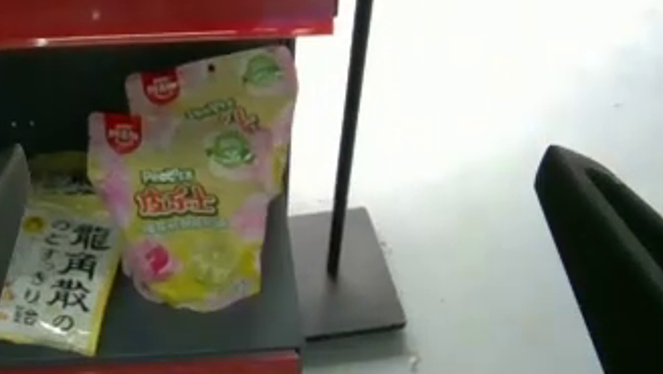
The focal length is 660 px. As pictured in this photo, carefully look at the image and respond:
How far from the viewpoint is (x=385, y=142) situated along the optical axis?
162.0cm

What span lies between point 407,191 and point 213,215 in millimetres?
956

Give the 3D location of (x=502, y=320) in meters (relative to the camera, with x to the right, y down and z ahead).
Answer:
(0.318, 0.255, 1.326)

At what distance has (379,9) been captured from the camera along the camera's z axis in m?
1.965

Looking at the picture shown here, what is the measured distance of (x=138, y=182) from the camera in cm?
59.6

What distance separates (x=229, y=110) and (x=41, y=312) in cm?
27.7

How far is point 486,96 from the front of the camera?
1756mm

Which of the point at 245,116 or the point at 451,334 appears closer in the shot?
the point at 245,116

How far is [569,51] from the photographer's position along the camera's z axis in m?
1.901

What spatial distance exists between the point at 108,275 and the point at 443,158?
3.481 ft

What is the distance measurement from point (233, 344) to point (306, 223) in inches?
29.54

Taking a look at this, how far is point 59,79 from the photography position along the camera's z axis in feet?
2.416

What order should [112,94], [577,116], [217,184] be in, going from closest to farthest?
[217,184], [112,94], [577,116]

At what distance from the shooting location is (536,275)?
1.403 metres

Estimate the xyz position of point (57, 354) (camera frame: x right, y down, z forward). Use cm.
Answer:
(-26.7, 16.5, 61.8)

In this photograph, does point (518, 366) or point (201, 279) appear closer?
point (201, 279)

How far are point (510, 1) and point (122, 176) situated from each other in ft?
5.520

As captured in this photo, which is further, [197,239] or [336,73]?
[336,73]

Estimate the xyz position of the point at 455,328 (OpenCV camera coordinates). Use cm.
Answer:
(22.9, 26.9, 130.5)

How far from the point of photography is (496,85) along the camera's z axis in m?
1.783

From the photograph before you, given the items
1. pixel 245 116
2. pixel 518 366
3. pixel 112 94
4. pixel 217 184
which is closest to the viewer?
pixel 217 184

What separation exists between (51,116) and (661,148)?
1.429m

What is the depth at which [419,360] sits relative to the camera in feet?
4.103
